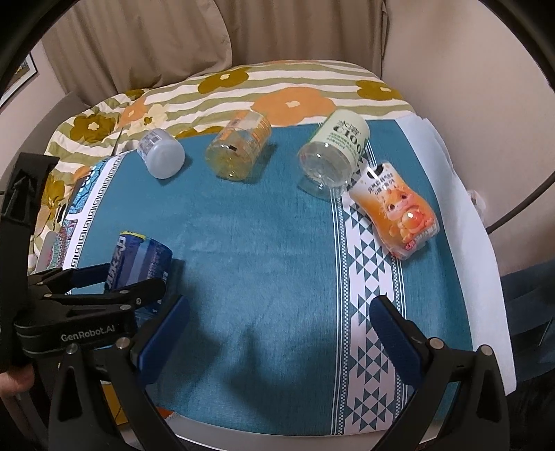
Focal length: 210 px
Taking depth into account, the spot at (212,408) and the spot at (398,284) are twenty-two centimetres apart.
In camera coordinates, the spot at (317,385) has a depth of fifteen centimetres.
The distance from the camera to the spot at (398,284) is eighteen centimetres.
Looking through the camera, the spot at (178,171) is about twenty-eight centimetres away.
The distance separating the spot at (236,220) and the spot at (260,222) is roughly three centimetres.
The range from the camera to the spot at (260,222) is twenty-three centimetres.
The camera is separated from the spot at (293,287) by nineteen centimetres.
